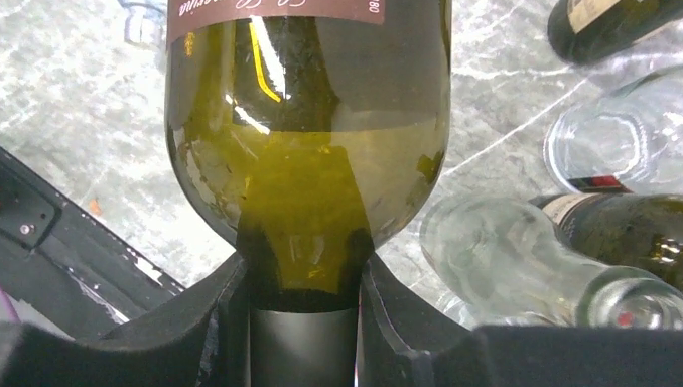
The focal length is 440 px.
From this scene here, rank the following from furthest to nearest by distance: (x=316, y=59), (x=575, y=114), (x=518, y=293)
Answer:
(x=575, y=114), (x=518, y=293), (x=316, y=59)

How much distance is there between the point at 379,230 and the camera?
4.35 inches

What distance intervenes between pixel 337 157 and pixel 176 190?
0.404 meters

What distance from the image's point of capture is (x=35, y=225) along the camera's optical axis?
0.460m

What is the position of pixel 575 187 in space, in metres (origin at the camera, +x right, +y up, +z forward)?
(0.210, 0.005, 0.398)

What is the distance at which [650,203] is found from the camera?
0.251m

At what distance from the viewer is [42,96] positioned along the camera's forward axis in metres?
0.471

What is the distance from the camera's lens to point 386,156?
0.099 metres

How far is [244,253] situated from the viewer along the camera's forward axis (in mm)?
113

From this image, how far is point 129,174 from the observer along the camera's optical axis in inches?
18.26

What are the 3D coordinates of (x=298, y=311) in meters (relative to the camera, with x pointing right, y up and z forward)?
(-0.011, -0.030, 0.109)

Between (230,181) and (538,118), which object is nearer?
(230,181)

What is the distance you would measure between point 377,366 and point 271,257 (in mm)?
42

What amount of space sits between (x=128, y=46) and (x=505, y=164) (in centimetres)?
41.5

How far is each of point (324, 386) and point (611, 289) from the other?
0.339ft

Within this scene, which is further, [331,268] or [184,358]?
[331,268]

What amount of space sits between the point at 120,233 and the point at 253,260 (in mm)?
416

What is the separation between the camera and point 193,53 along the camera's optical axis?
0.319 ft

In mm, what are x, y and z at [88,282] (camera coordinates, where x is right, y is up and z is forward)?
(-277, -97, 464)

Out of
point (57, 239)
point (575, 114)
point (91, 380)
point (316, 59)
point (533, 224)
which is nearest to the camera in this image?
point (91, 380)

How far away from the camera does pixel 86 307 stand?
46.2cm

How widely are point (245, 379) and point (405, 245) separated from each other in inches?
13.60

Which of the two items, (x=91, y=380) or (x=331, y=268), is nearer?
(x=91, y=380)
